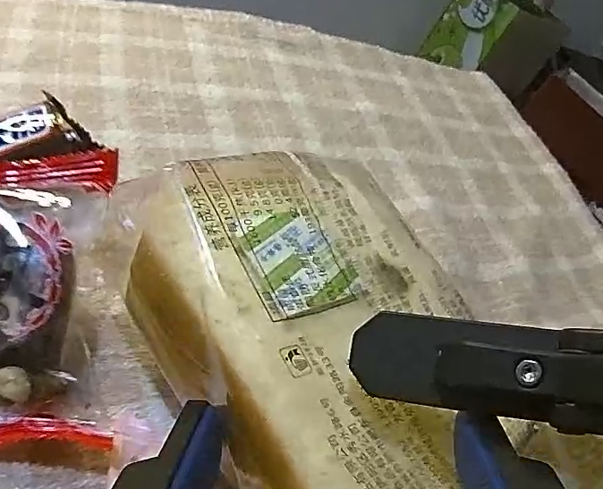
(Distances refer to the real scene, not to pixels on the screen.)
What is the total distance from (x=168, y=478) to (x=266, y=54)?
0.261 meters

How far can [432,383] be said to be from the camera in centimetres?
10.1

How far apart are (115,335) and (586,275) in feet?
0.857

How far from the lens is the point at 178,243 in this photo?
0.430 ft

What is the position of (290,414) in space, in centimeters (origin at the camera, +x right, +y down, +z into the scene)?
(-0.3, 3.7, 11.5)

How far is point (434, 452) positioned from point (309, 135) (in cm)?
18.1

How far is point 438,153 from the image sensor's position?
31.0 cm

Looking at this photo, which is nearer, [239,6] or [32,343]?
[32,343]

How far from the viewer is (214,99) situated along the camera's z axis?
0.255 metres

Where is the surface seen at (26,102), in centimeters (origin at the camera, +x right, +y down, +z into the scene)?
(-11.6, -6.0, 20.5)

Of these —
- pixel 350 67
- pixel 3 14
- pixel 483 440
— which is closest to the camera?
pixel 483 440

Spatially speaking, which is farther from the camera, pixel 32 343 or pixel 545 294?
pixel 545 294

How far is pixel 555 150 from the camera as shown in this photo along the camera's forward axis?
0.812 meters

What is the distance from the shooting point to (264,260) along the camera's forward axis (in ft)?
0.445

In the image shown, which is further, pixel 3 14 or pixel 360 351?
pixel 3 14

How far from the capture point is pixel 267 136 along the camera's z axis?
253 millimetres

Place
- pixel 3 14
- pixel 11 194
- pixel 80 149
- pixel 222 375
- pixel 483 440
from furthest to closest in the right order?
pixel 3 14
pixel 80 149
pixel 11 194
pixel 222 375
pixel 483 440

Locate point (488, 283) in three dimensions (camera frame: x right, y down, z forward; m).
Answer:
(0.087, 0.018, 0.248)

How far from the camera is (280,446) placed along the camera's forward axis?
0.368 feet

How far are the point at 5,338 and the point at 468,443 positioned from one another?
0.357 feet

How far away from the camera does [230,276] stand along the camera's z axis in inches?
5.06

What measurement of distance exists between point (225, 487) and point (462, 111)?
306 millimetres

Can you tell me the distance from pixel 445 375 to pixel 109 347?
102 mm
